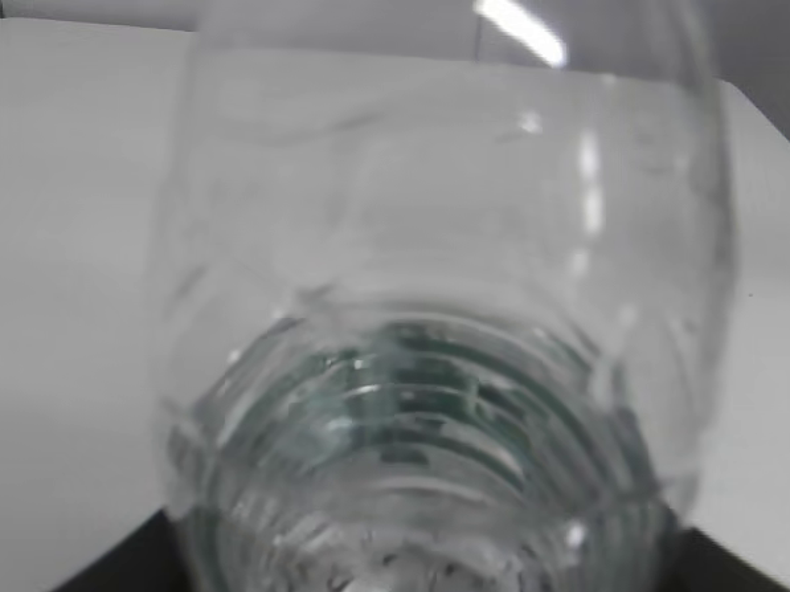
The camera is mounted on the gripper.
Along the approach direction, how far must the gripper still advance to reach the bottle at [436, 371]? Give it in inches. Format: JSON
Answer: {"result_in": 3}
